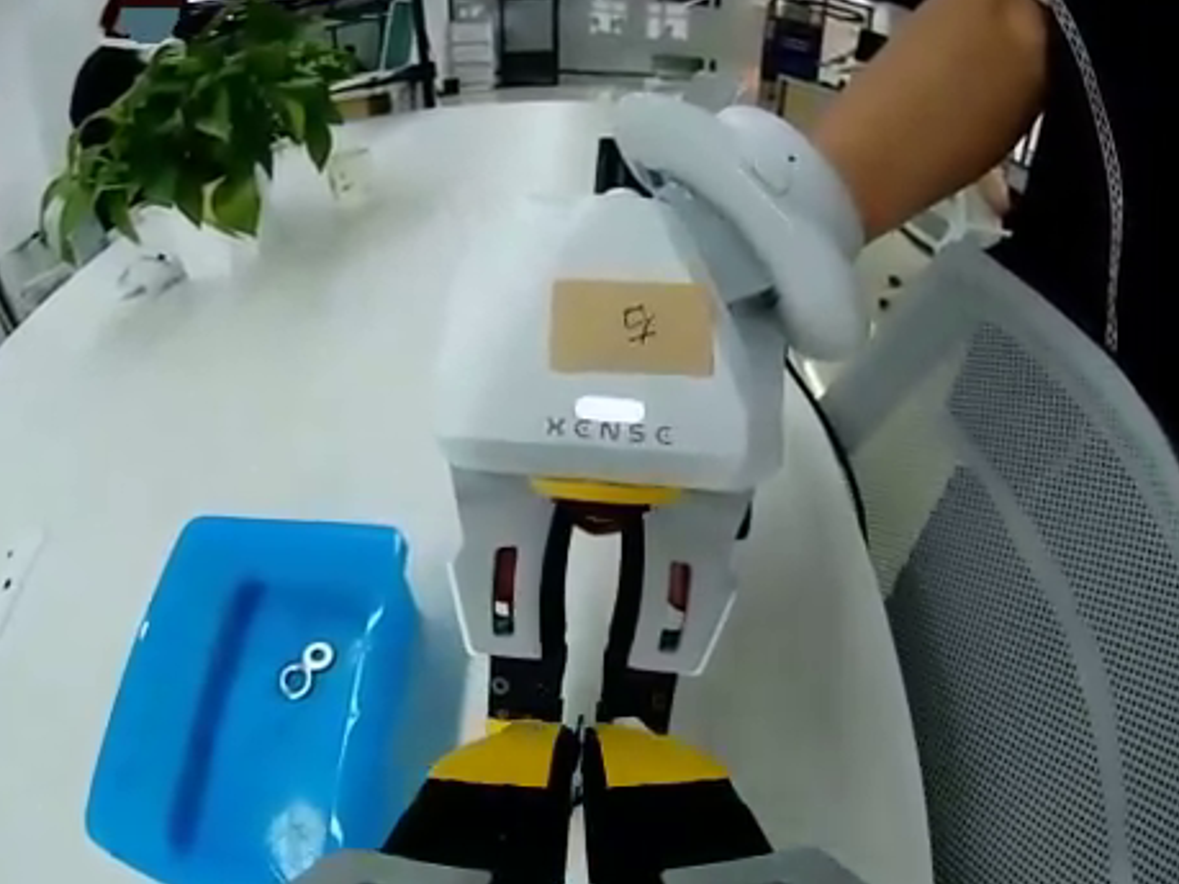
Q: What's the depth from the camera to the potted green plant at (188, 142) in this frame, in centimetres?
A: 35.6 centimetres.
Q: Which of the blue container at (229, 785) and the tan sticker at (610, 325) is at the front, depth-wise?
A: The tan sticker.
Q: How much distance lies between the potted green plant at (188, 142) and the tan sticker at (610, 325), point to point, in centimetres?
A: 56.6 centimetres.
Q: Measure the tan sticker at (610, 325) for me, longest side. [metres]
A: 0.025 metres.
